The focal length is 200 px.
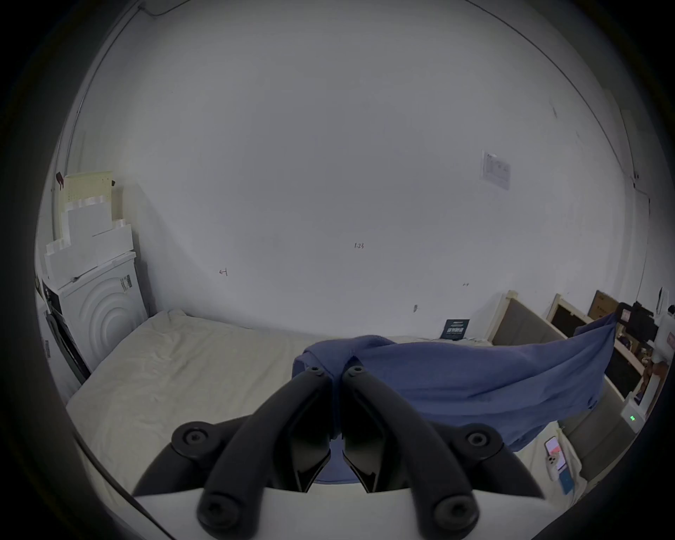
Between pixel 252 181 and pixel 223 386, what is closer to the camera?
pixel 223 386

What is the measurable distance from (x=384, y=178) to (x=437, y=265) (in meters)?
0.481

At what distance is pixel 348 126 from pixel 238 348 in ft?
3.482

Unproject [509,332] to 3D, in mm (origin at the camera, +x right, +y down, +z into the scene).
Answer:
(962, 349, 807)

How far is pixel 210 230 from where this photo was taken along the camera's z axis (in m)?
0.824

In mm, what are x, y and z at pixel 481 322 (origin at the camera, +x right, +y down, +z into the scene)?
(896, 323, 1013)

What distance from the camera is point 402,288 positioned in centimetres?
92.9

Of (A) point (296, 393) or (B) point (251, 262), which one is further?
(B) point (251, 262)

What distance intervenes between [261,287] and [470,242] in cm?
106.7

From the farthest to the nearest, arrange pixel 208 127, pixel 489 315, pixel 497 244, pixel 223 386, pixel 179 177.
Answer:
1. pixel 489 315
2. pixel 497 244
3. pixel 179 177
4. pixel 208 127
5. pixel 223 386

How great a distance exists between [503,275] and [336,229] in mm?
1008

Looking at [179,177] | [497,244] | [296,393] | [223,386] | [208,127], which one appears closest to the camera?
[296,393]

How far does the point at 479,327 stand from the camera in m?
1.024

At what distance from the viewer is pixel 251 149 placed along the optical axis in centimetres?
70.9

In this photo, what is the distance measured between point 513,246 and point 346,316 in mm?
1046

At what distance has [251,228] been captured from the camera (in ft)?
2.714

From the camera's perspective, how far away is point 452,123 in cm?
65.9

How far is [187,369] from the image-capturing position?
568 mm

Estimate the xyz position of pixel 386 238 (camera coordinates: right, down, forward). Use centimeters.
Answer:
(21.1, -14.1, 84.9)

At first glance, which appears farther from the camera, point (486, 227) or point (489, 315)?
point (489, 315)

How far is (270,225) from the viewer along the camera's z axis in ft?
2.708

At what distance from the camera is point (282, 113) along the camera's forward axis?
0.658 metres

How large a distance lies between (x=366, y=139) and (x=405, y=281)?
0.666m
